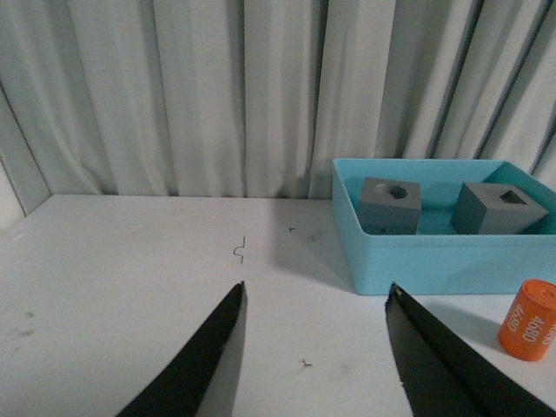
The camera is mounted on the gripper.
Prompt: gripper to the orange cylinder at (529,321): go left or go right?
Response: Right!

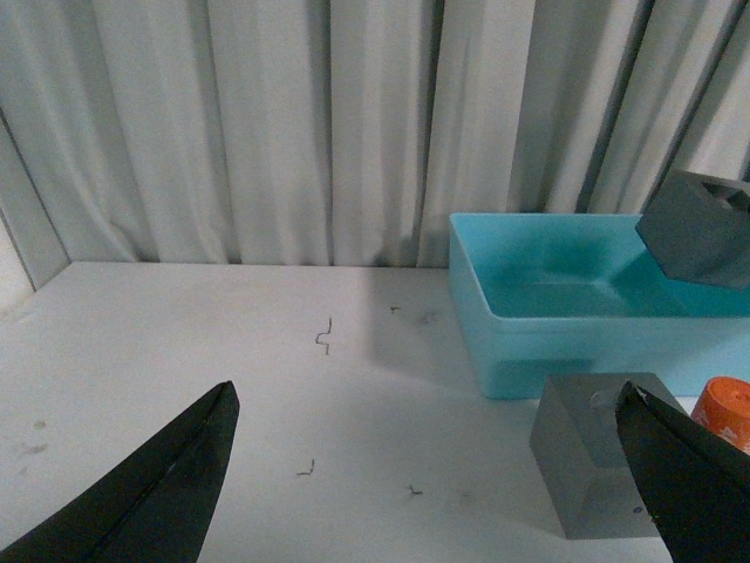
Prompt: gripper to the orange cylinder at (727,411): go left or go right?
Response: Right!

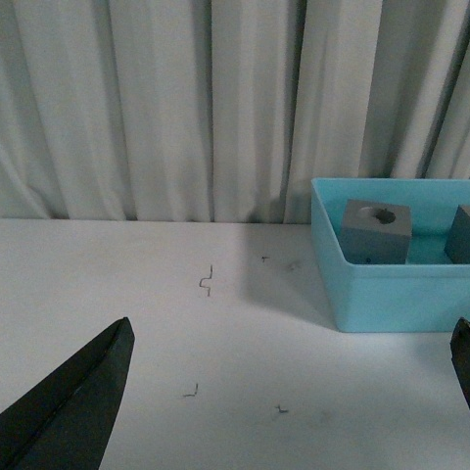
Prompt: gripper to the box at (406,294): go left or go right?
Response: Right!

